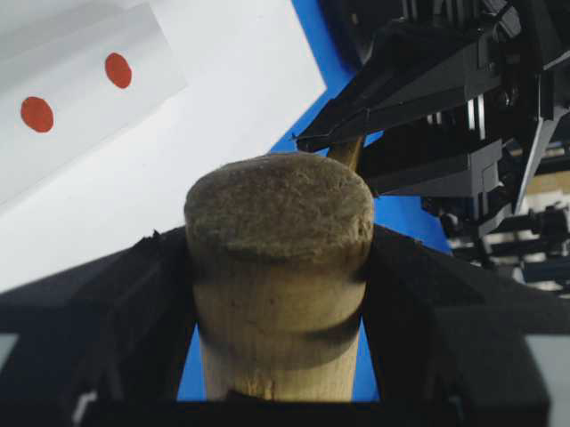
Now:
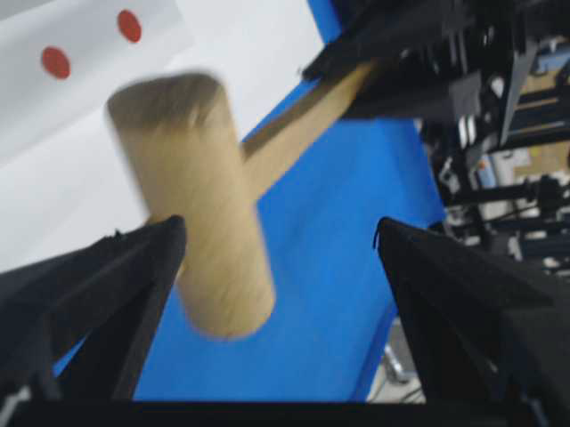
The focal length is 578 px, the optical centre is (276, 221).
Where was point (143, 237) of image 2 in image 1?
on the gripper
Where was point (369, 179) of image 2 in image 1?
hidden
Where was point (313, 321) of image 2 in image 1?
hidden
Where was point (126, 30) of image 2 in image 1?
[114, 75]
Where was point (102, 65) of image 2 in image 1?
[88, 114]
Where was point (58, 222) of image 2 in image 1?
hidden
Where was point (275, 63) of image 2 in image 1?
[272, 101]
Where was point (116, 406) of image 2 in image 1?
on the gripper
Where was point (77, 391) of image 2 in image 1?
on the gripper
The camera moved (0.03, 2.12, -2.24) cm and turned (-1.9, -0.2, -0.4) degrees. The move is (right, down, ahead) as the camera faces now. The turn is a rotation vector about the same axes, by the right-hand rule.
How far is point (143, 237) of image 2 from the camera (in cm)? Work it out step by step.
In image 1: it moves with the camera, so can't triangulate
Depth ≈ 14.2 cm
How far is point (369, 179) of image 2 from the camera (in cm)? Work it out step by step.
In image 1: hidden, so can't triangulate
Depth ≈ 65.8 cm
